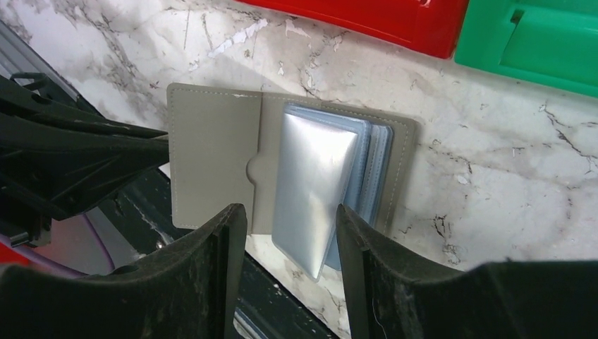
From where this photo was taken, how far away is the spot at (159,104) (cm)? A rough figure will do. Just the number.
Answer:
28
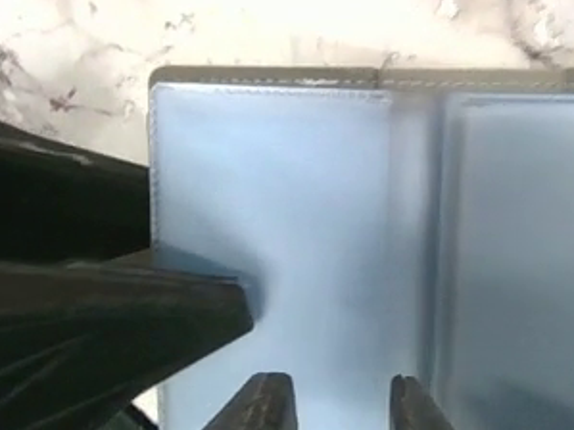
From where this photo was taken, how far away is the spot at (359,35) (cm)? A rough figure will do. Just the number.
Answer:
20
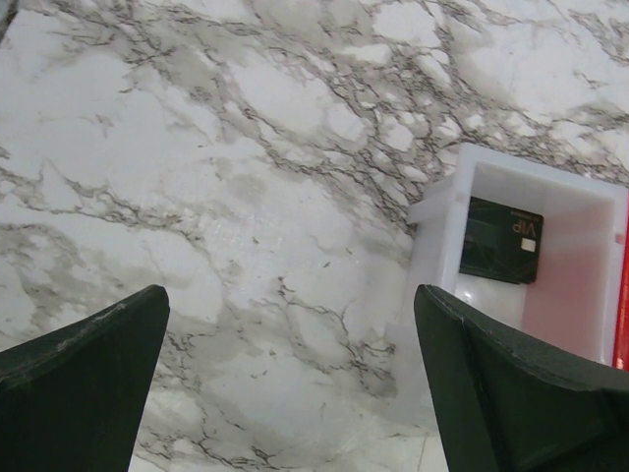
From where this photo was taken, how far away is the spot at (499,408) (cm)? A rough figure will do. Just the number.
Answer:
8
